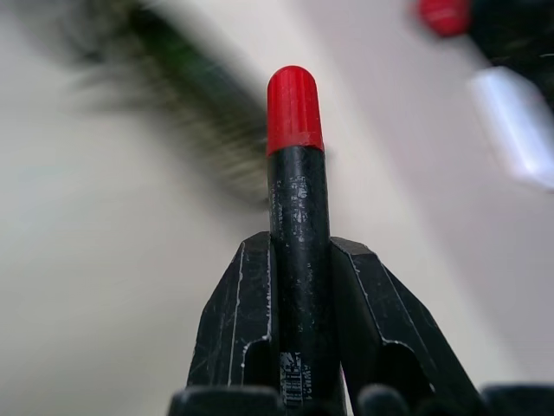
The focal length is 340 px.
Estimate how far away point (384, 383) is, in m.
0.062
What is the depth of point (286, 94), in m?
0.105
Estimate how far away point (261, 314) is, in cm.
6.2
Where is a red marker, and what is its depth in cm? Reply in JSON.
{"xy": [294, 108], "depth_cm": 10.3}
